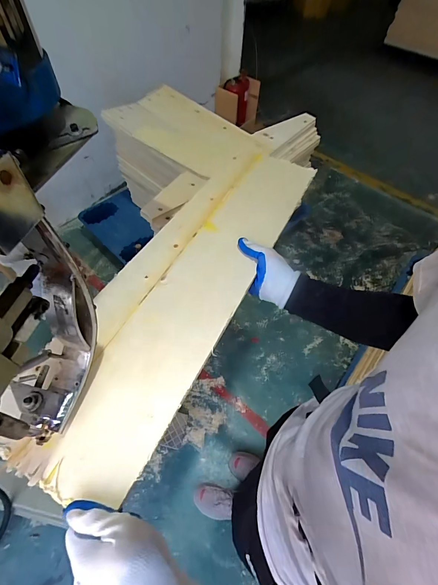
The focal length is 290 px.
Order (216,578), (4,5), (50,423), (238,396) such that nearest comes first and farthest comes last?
(4,5)
(50,423)
(216,578)
(238,396)

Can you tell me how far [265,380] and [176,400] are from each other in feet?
3.682

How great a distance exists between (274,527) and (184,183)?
45.50 inches

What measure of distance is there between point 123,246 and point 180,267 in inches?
50.45

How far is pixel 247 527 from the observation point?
22.03 inches

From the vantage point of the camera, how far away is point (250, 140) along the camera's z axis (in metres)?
1.439

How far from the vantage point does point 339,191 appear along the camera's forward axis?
89.25 inches

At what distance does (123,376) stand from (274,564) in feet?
1.299

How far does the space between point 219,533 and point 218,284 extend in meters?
1.091

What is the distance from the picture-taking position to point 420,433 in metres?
0.219

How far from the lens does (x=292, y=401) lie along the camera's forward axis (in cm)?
138.5

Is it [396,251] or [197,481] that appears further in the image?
[396,251]

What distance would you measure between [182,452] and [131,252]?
1.057 m

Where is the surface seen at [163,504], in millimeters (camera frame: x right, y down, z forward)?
(-215, 817, 1135)

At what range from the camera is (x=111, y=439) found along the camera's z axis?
14.43 inches

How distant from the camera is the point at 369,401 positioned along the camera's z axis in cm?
30.1

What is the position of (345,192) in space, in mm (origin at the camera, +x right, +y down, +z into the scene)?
(977, -776, 2277)

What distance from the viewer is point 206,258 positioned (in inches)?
22.55

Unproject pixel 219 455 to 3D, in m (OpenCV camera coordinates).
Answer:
(0.002, 0.696, 1.258)

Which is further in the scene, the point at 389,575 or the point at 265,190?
the point at 265,190

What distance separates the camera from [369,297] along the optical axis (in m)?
0.472

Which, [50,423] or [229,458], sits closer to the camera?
[50,423]

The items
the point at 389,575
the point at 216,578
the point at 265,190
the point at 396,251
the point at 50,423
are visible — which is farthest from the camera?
the point at 396,251
